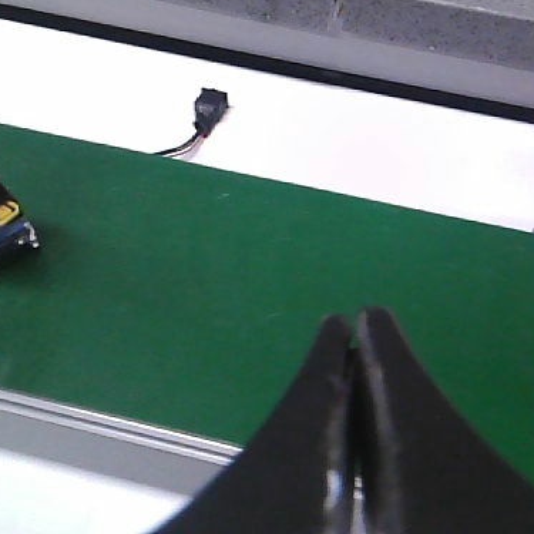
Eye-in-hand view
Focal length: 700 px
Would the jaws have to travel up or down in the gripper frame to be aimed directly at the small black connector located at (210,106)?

To aim directly at the small black connector located at (210,106), the end effector must shift, in its own frame, down.

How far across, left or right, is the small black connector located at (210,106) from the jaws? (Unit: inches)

The lateral offset of the small black connector located at (210,106) from the gripper fingertips is 4.3 inches left.

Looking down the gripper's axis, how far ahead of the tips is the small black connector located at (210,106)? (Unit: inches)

Along where the gripper points, the separation between its tips and the small black connector located at (210,106) is 15.8 inches.

